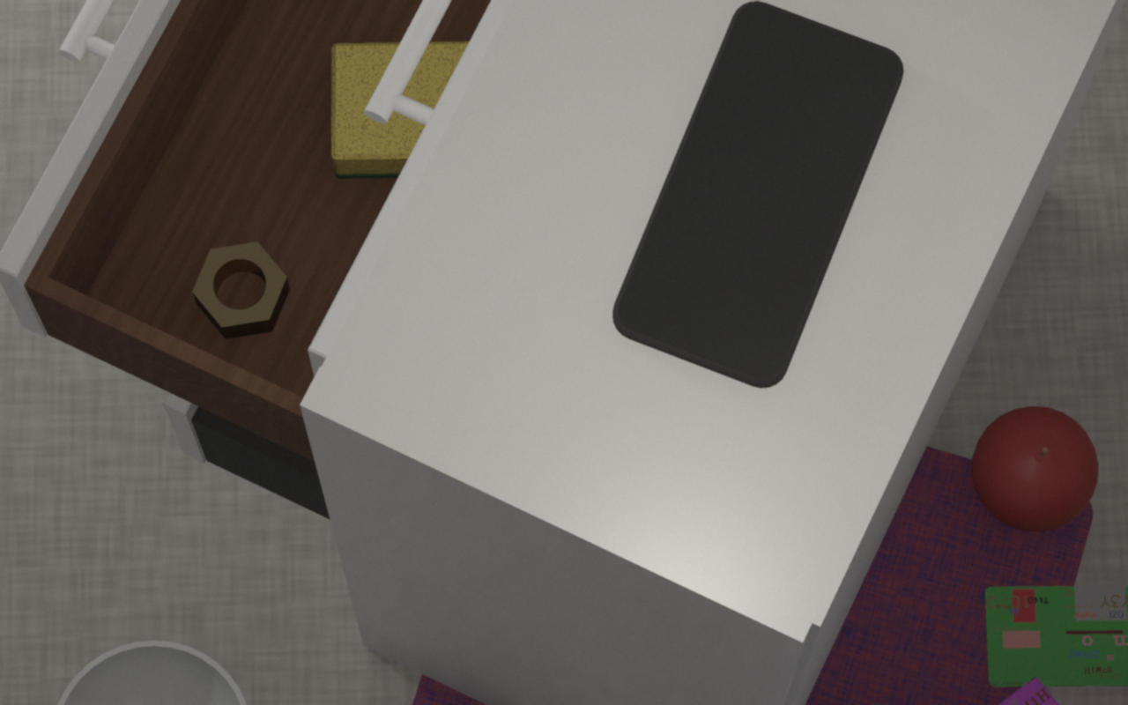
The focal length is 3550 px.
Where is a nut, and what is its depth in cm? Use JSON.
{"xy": [228, 266], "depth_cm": 165.9}
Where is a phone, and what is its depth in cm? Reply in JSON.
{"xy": [758, 194], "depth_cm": 143.1}
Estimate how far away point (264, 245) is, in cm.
167.6
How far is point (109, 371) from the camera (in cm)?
192.6
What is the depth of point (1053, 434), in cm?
185.4
